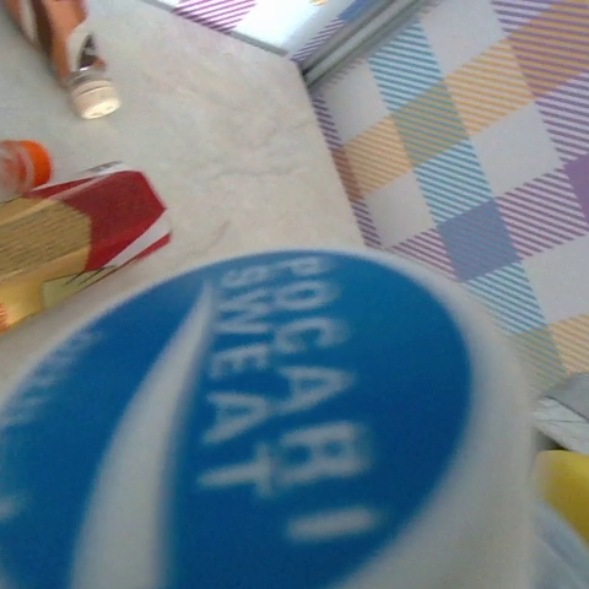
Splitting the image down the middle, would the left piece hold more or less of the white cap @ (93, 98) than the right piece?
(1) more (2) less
(1)

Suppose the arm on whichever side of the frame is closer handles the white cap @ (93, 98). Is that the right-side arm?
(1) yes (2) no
(2)

